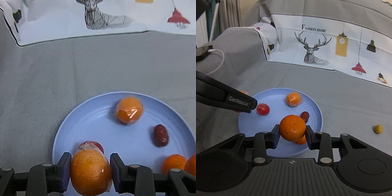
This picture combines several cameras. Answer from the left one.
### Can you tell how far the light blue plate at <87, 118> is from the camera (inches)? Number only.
10.5

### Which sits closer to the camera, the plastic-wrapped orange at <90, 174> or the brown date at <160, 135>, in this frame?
plastic-wrapped orange

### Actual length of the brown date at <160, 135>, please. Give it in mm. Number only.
32

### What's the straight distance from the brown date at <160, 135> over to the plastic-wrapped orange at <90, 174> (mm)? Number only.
162

